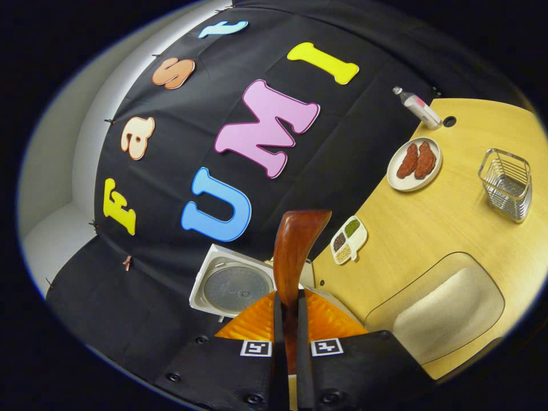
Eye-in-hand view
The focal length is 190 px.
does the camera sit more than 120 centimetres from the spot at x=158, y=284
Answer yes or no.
no
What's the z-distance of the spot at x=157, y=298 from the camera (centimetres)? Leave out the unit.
81.4
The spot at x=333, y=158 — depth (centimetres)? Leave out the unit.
64.6
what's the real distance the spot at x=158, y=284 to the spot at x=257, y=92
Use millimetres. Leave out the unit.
1192
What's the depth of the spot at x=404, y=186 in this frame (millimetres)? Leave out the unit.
422
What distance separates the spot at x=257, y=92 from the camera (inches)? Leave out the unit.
21.9
